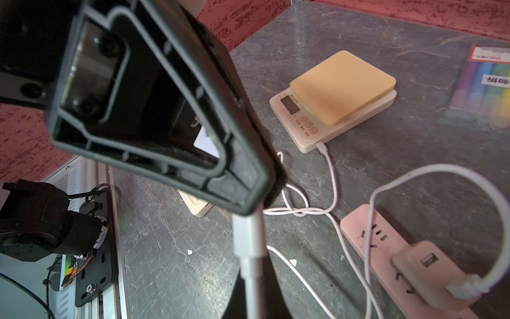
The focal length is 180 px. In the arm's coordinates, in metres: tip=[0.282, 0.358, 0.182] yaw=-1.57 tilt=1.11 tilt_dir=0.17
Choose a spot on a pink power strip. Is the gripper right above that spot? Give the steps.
Pink power strip: pixel (388, 242)
Going straight down, the gripper lands at: (294, 278)
Gap right in the image ≈ 0.106 m
Gap up in the image ≈ 0.028 m
Image right, in the arm's axes = (cos(yaw), sin(yaw)) = (cos(-1.57), sin(-1.57)) = (0.001, -1.000)
Image up, in the arm's axes = (-sin(yaw), cos(yaw)) = (1.000, 0.001)
Move = gap right × image right + gap up × image up = 0.106 × (0.001, -1.000) + 0.028 × (1.000, 0.001) = (0.028, -0.106) m
New position = tip + move = (0.282, 0.358) + (0.028, -0.106) = (0.310, 0.252) m
Distance to move = √(0.028² + (-0.106)²) = 0.110 m
Lined up (within 0.02 m)? 0.110 ≥ 0.02, so no
